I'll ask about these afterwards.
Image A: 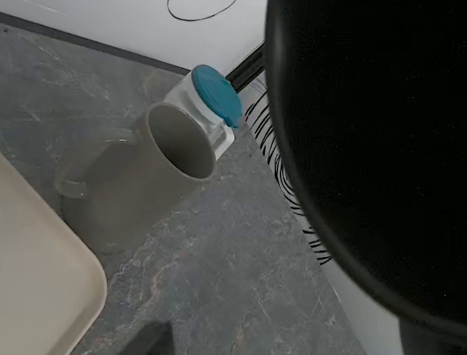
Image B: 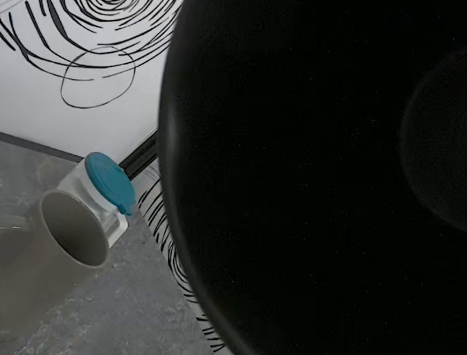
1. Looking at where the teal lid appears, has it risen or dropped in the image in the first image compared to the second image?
risen
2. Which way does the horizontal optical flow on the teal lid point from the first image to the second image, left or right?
left
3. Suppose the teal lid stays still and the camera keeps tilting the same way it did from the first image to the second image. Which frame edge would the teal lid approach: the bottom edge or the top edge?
the bottom edge
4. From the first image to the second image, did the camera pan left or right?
right
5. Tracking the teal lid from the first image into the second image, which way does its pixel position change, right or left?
left
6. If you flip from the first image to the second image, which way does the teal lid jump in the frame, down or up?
down
